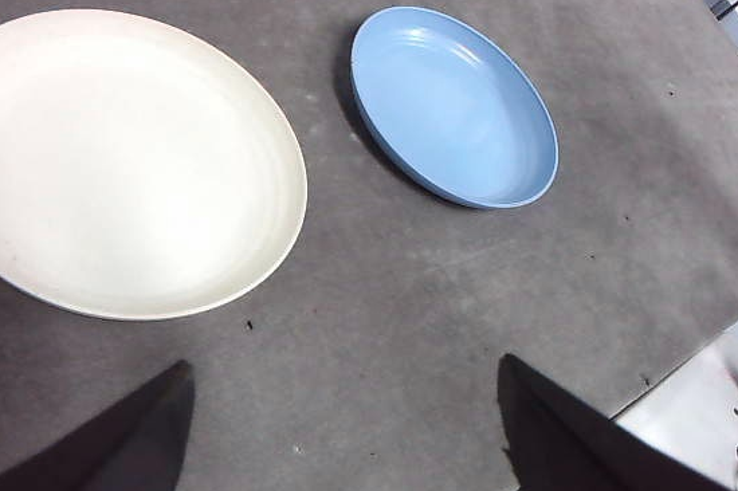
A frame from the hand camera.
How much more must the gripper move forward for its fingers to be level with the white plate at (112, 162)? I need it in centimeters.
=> Something like 23.8 cm.
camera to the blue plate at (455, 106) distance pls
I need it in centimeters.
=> It's roughly 52.8 cm from the lens.
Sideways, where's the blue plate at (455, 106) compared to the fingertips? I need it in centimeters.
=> 9.2 cm right to line up with the blue plate at (455, 106).
